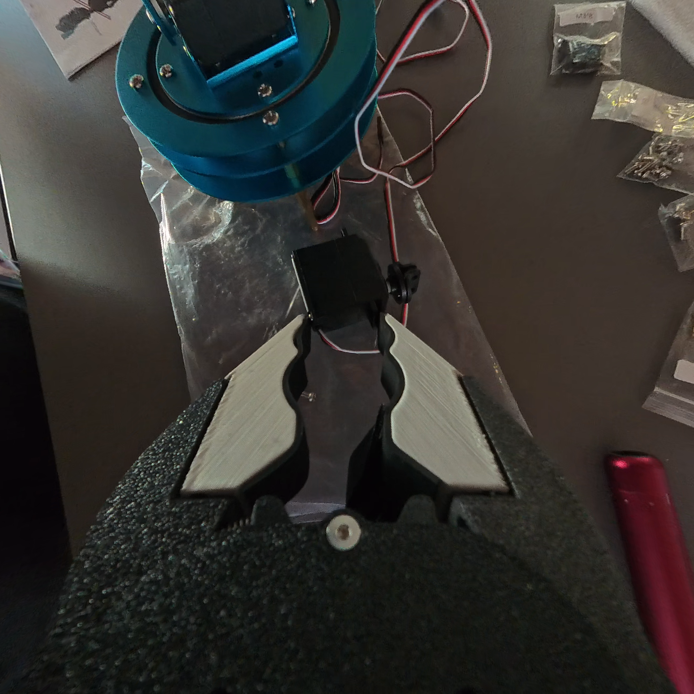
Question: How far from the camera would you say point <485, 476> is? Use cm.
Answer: 6.4

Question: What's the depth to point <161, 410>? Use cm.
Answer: 18.1

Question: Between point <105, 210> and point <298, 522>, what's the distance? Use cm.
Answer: 25.7

